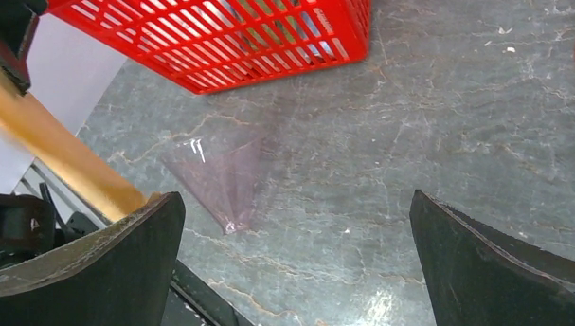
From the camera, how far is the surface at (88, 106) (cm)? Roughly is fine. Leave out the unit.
76

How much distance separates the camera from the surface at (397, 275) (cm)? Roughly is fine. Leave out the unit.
35

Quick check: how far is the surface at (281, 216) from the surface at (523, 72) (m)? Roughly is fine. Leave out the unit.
0.27

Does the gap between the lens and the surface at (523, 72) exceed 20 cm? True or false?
True.

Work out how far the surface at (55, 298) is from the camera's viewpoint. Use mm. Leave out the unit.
74

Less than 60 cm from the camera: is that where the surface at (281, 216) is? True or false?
True.

